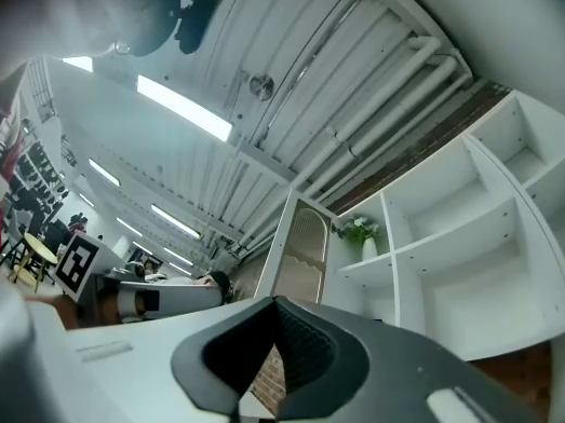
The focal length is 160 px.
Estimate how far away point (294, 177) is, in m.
1.829
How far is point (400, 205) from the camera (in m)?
0.660
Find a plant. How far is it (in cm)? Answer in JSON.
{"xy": [360, 229], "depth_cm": 75.0}
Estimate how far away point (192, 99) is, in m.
1.119
